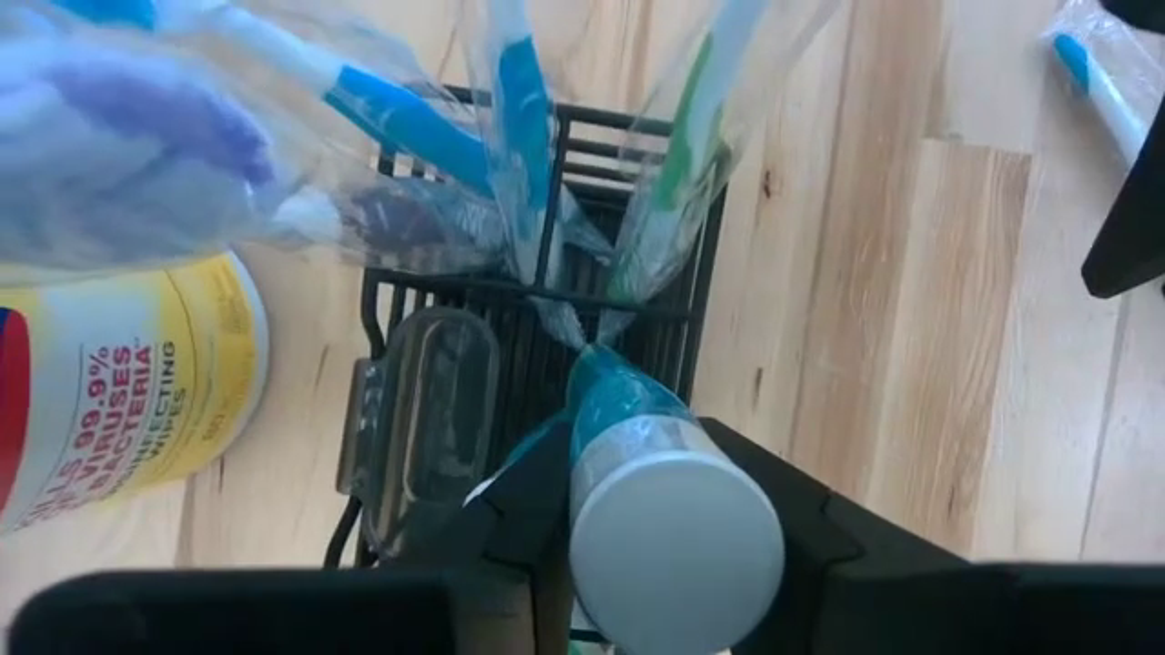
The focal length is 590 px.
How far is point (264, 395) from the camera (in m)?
0.22
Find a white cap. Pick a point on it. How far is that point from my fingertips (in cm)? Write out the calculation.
Where the fingertips would meet: at (640, 436), depth: about 11.0 cm
White cap: at (678, 539), depth: about 6.5 cm
Forward = object depth - fingertip depth = 6.5 - 11.0 = -4.5 cm
Right of the fingertips: about 0.0 cm
Down from the fingertips: about 0.4 cm
Distance = sqrt(forward^2 + right^2 + down^2) = sqrt((-4.5)^2 + 0.0^2 + 0.4^2) = 4.5 cm
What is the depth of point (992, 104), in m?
0.22
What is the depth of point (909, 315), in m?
0.23
